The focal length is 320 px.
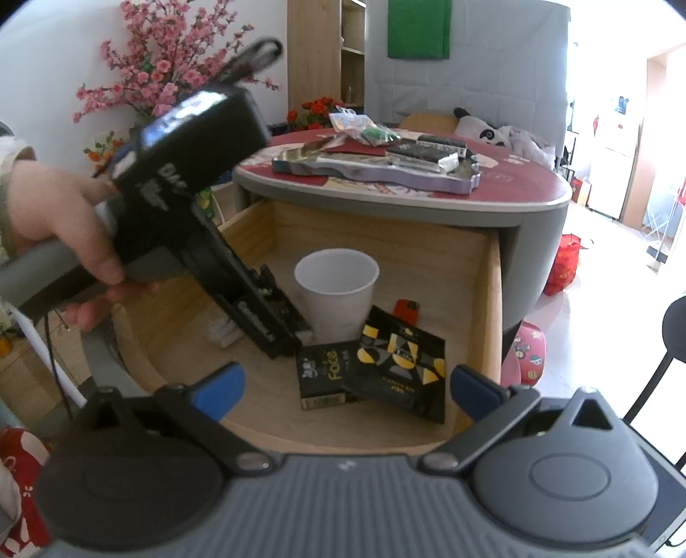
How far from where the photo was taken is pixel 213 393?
10.1cm

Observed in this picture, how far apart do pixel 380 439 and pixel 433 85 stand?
6.212ft

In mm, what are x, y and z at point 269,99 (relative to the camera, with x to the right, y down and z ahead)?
(-444, -1145, 1602)

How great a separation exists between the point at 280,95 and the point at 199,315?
1847 millimetres

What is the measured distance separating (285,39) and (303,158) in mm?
1875

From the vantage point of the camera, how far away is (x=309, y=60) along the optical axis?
1.52 metres

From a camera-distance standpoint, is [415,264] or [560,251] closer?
[415,264]

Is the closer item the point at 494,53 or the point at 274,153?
the point at 274,153

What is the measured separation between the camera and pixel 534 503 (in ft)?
0.13

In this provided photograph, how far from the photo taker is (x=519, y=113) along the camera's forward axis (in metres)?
1.34

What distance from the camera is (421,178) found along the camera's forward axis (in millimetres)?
243

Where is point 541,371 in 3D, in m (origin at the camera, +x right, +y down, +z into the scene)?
(0.529, 0.212, 0.716)

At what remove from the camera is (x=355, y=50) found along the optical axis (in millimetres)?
1504

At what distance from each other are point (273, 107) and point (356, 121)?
5.230ft

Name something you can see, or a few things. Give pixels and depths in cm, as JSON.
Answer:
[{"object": "red-topped table", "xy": [528, 189], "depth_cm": 28.1}, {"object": "wooden drawer", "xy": [489, 292], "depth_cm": 23.0}, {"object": "purple tray", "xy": [386, 172], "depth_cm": 25.1}]

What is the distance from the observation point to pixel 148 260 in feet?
0.56

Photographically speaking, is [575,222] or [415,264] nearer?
[415,264]

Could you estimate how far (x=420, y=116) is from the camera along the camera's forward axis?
1607 mm
